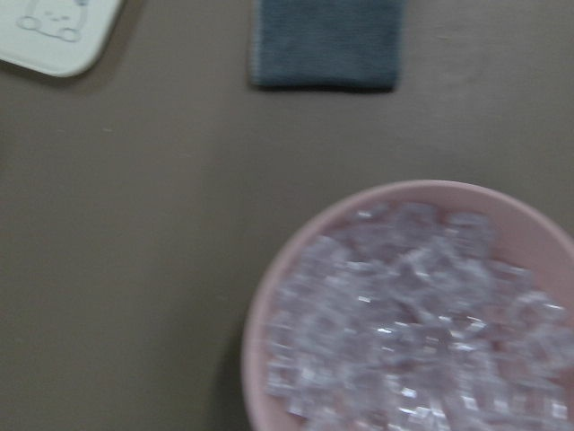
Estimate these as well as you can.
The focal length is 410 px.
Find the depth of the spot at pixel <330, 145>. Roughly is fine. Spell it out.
Three hundred fifty-one millimetres.

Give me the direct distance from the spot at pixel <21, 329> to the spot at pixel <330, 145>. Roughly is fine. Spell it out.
Three hundred three millimetres.

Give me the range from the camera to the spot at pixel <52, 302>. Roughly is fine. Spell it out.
Three hundred fifty millimetres.

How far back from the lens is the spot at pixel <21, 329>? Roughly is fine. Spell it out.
Three hundred forty-eight millimetres.

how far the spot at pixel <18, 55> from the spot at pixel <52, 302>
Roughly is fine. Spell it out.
Two hundred twenty-two millimetres.

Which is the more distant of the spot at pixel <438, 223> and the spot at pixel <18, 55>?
The spot at pixel <18, 55>.

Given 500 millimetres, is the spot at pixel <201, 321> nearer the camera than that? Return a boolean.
True

